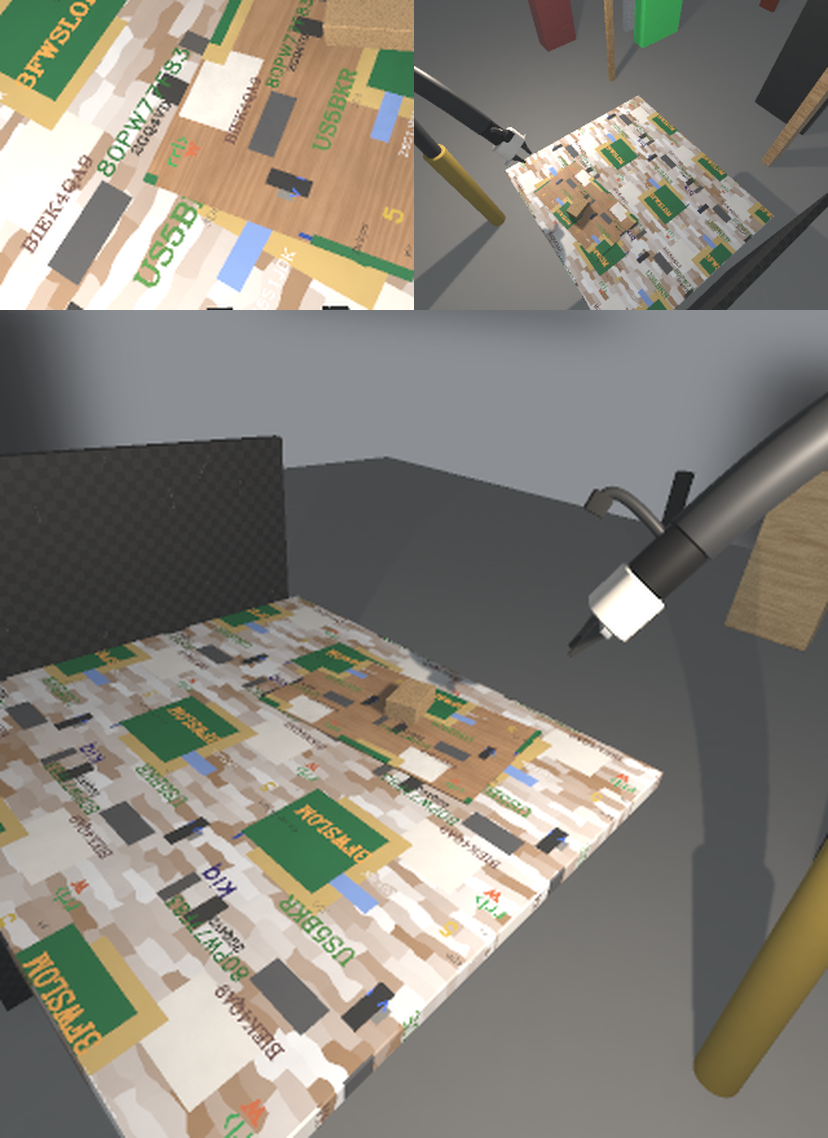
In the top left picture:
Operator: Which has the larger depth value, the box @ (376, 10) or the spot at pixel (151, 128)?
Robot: The spot at pixel (151, 128) is more distant.
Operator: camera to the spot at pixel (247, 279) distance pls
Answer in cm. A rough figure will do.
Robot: Roughly 32 cm.
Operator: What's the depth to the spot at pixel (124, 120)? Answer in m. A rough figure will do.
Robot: 0.39 m from the camera.
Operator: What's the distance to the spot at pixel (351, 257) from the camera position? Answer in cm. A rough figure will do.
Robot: The depth is 29 cm.
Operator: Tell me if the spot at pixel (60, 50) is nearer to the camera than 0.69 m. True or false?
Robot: true
